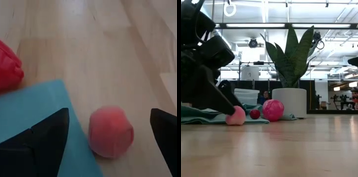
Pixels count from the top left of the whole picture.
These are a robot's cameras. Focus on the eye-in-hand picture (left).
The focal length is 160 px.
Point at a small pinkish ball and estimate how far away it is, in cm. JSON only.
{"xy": [110, 132], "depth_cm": 9.8}
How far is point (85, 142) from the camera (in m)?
0.114
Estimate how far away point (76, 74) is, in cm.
15.7
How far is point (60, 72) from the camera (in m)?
0.157
